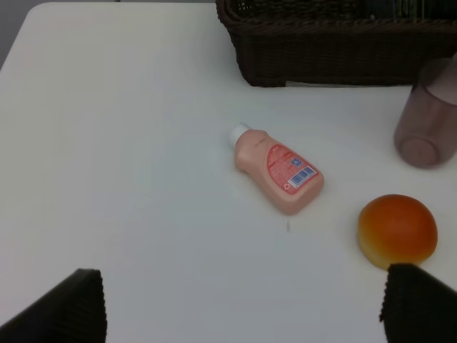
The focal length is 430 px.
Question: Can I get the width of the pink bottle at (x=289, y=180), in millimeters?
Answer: 47

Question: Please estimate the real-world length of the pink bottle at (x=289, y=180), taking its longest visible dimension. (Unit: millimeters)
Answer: 112

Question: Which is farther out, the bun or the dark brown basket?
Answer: dark brown basket

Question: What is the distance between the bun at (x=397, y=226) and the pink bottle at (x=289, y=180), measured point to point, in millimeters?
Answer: 101

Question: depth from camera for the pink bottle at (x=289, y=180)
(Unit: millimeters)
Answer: 407

